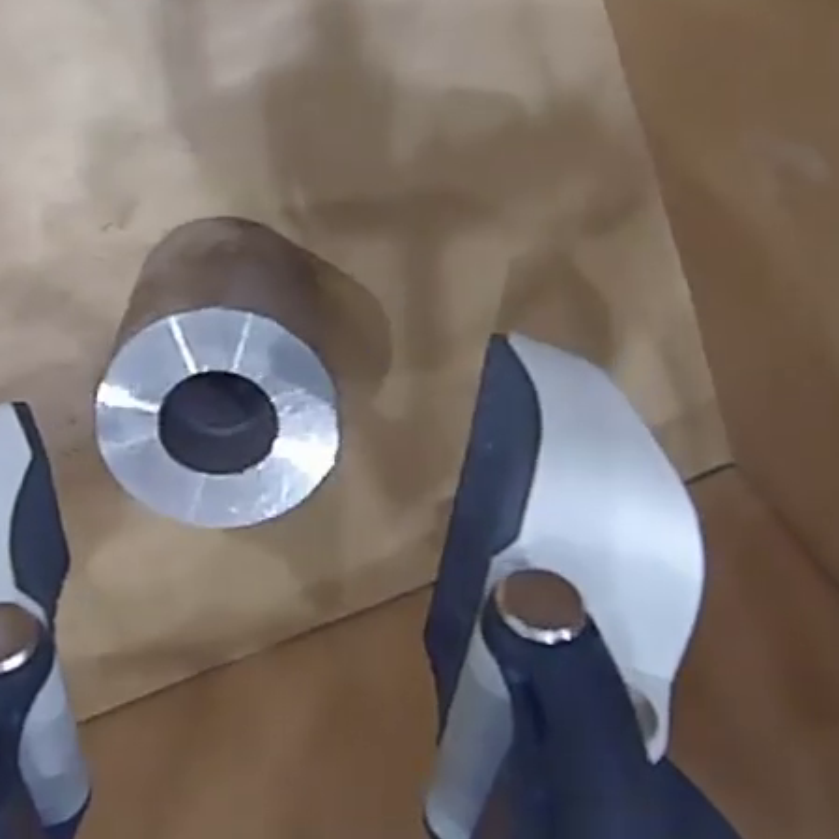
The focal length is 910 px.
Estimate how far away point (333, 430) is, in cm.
14.1
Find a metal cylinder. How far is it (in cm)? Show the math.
Position in the image: (193, 426)
Endpoints: (105, 373), (331, 373)
Span in the image = 331 - 105 = 226 px
Physical span ≈ 3.4 cm
Distance = focal length * physical span / span in the image = 910 * 3.4 / 226 = 13.7 cm
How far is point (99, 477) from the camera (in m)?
0.208
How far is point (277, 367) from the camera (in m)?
0.137
